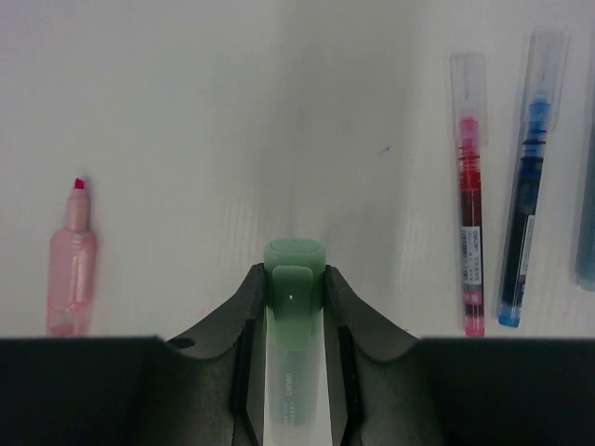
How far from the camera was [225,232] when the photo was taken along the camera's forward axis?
0.209 m

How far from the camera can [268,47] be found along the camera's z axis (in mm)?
192

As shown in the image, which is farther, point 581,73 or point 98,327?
point 98,327

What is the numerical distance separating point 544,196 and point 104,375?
0.203 m

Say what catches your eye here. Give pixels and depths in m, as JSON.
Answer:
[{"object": "green pen", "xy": [295, 372], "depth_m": 0.161}, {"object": "uncapped pink pen", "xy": [72, 269], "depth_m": 0.220}, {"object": "red pen", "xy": [469, 214], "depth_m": 0.180}]

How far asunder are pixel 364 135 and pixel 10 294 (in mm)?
251

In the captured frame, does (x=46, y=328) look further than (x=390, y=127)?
Yes

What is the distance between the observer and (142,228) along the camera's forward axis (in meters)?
0.218

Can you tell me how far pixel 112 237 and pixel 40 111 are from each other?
88mm

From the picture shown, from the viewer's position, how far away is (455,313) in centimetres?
19.3

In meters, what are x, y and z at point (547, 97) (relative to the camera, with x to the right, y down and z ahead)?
(0.118, -0.062, 0.172)

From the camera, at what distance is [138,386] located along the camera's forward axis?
0.118 ft

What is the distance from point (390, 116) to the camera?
186 mm

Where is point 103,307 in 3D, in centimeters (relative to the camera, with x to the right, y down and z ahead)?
(-12.6, 5.1, 23.0)

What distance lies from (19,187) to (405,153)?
0.237 metres

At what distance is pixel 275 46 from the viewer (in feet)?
0.629

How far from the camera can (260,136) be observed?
19.9 centimetres

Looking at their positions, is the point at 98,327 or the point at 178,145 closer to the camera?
the point at 178,145
